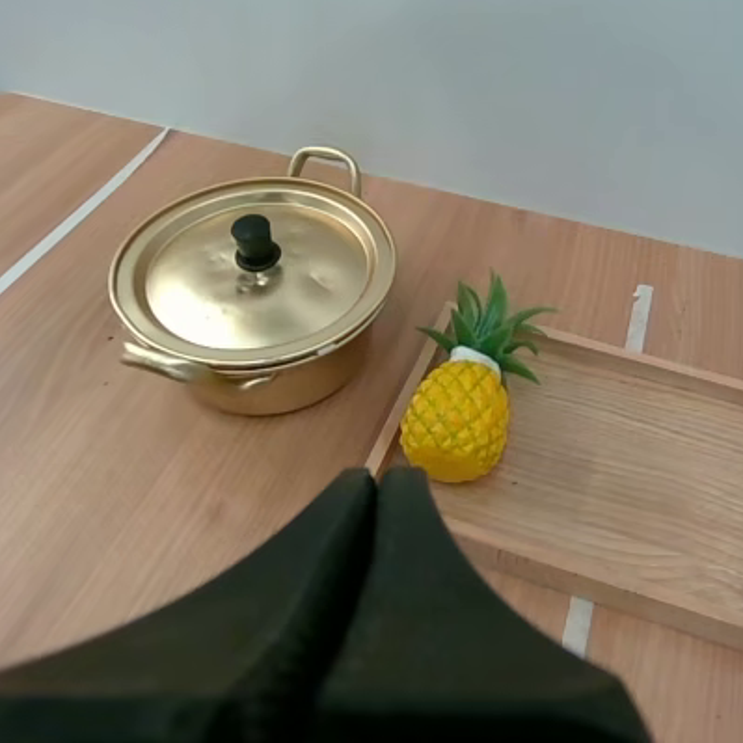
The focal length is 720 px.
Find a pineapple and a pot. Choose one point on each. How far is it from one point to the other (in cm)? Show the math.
Pineapple: at (455, 418), depth: about 37.4 cm
Pot: at (248, 291), depth: about 42.1 cm
Gap across the image: about 13.8 cm
Depth gap = 42.1 - 37.4 = 4.7 cm
Distance = sqrt(gap across the image^2 + depth gap^2) = sqrt(13.8^2 + 4.7^2) = 14.6 cm
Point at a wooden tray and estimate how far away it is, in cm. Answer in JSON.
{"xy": [667, 492], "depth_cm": 41.2}
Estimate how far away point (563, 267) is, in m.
0.557
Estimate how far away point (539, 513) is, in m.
0.400
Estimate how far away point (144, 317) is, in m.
0.402
